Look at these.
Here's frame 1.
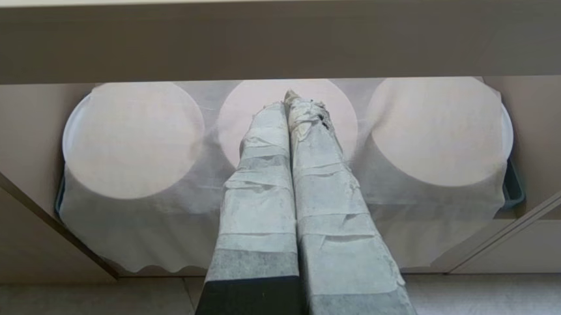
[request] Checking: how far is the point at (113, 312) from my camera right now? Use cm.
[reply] 101.7 centimeters
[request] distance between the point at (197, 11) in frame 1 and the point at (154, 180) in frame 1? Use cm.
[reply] 43.4 centimeters
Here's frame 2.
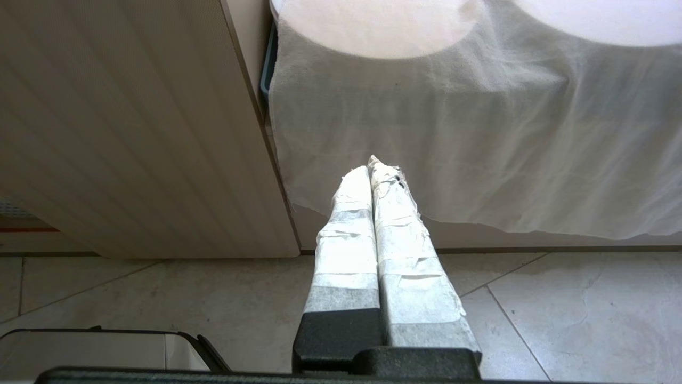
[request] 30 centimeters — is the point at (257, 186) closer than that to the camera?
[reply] no
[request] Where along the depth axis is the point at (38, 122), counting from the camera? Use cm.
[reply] 36.1 centimeters
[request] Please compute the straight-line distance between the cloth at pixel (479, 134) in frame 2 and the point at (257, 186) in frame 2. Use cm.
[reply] 29.1 centimeters
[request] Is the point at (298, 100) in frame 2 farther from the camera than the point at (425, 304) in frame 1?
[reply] no
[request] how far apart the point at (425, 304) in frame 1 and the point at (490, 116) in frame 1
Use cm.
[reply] 53.6 centimeters
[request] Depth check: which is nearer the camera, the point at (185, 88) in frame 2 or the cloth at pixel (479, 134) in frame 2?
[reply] the point at (185, 88) in frame 2
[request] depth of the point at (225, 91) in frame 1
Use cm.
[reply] 74.8 centimeters
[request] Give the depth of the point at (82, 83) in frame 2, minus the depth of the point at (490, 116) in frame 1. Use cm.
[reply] -42.0 centimeters
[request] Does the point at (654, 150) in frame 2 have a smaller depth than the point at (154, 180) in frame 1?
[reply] yes
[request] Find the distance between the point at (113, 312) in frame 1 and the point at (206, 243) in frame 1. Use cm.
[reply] 43.5 centimeters
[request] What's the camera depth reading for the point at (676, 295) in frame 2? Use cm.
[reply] 66.2 centimeters
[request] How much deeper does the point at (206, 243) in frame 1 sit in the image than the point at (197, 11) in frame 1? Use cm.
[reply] 47.8 centimeters
